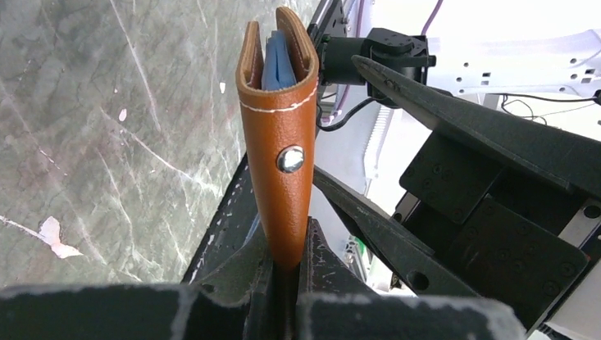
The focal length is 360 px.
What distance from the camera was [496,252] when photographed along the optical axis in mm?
159

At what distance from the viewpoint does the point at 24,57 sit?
0.17 m

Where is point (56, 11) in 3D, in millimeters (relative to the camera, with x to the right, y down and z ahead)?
(-124, -81, 185)

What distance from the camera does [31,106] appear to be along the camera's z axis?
0.592 feet

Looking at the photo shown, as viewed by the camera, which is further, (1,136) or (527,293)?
(1,136)

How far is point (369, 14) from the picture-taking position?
0.70 meters

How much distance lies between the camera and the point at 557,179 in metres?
0.14

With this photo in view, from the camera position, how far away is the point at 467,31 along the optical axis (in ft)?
2.28

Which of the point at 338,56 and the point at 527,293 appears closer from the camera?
the point at 527,293

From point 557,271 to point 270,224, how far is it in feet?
0.42

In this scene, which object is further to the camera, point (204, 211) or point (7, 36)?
point (204, 211)

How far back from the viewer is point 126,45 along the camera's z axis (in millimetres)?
225

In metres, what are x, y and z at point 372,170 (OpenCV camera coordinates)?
(0.189, 0.003, 0.923)

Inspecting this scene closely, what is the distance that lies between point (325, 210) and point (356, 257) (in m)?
0.28

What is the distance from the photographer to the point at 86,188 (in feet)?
0.70

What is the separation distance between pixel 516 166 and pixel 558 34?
675 millimetres

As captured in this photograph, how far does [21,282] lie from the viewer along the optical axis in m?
0.19

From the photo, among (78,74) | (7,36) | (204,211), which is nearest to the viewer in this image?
(7,36)

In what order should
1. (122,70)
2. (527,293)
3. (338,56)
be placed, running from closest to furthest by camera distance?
1. (527,293)
2. (122,70)
3. (338,56)

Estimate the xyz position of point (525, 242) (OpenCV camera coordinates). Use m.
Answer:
(0.100, 0.032, 0.152)

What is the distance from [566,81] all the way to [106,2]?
0.45 m

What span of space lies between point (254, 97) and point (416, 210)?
0.16 m

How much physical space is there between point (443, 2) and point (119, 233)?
27.07 inches
